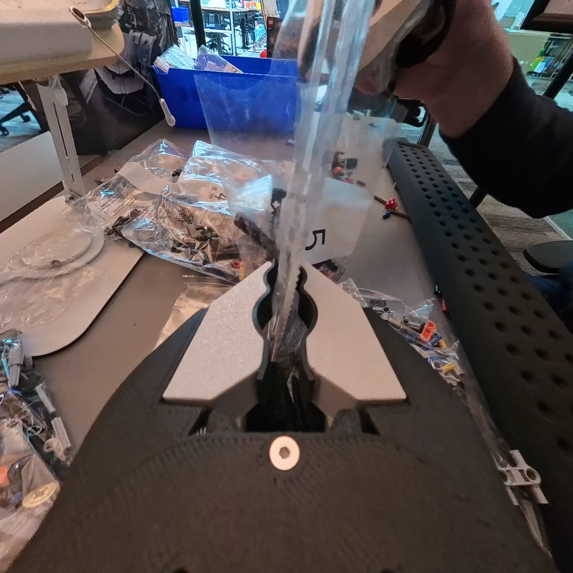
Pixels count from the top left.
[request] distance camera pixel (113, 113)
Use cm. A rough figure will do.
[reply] 43
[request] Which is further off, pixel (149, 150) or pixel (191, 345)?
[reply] pixel (149, 150)
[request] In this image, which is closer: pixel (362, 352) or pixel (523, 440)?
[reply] pixel (362, 352)
